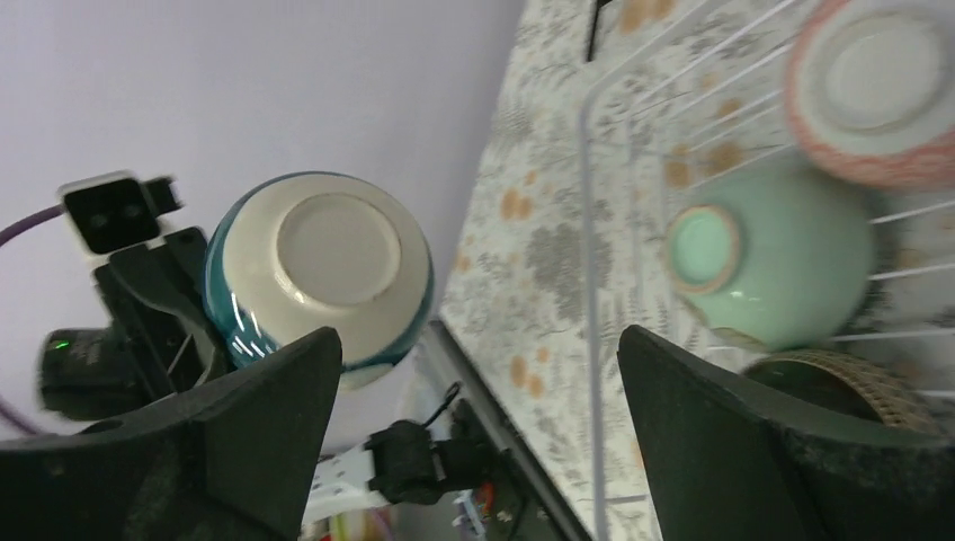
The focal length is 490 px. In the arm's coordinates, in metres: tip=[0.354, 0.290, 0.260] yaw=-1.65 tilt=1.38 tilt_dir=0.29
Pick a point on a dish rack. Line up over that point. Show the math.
Dish rack: pixel (681, 123)
Spot straight below the gripper: (844, 363)
Gap right in the image ≈ -0.107 m
Gap up in the image ≈ 0.212 m
Image right, in the arm's axes = (cos(yaw), sin(yaw)) = (cos(-1.65), sin(-1.65)) = (-0.079, -0.997)
Image up, in the arm's axes = (-sin(yaw), cos(yaw)) = (0.997, -0.079)
Move = gap right × image right + gap up × image up = -0.107 × (-0.079, -0.997) + 0.212 × (0.997, -0.079) = (0.220, 0.090) m
Goal = tip + move = (0.354, 0.290) + (0.220, 0.090) = (0.574, 0.380) m
Distance to move = √(0.220² + 0.090²) = 0.238 m
Already lined up (within 0.02 m)? 0.238 ≥ 0.02, so no
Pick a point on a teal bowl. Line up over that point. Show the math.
Teal bowl: pixel (317, 254)
Spot straight below the gripper: (844, 363)
Gap right in the image ≈ -0.078 m
Gap up in the image ≈ 0.043 m
Image right, in the arm's axes = (cos(yaw), sin(yaw)) = (cos(-1.65), sin(-1.65)) = (-0.079, -0.997)
Image up, in the arm's axes = (-sin(yaw), cos(yaw)) = (0.997, -0.079)
Move = gap right × image right + gap up × image up = -0.078 × (-0.079, -0.997) + 0.043 × (0.997, -0.079) = (0.049, 0.074) m
Goal = tip + move = (0.354, 0.290) + (0.049, 0.074) = (0.403, 0.364) m
Distance to move = √(0.049² + 0.074²) = 0.089 m
Already lined up (within 0.02 m)? 0.089 ≥ 0.02, so no
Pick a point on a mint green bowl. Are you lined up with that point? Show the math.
Mint green bowl: pixel (770, 236)
Spot straight below the gripper: (844, 363)
Gap right in the image ≈ -0.009 m
Gap up in the image ≈ 0.065 m
Image right, in the arm's axes = (cos(yaw), sin(yaw)) = (cos(-1.65), sin(-1.65)) = (-0.079, -0.997)
Image up, in the arm's axes = (-sin(yaw), cos(yaw)) = (0.997, -0.079)
Move = gap right × image right + gap up × image up = -0.009 × (-0.079, -0.997) + 0.065 × (0.997, -0.079) = (0.066, 0.004) m
Goal = tip + move = (0.354, 0.290) + (0.066, 0.004) = (0.420, 0.294) m
Distance to move = √(0.066² + 0.004²) = 0.066 m
Lined up (within 0.02 m)? 0.066 ≥ 0.02, so no
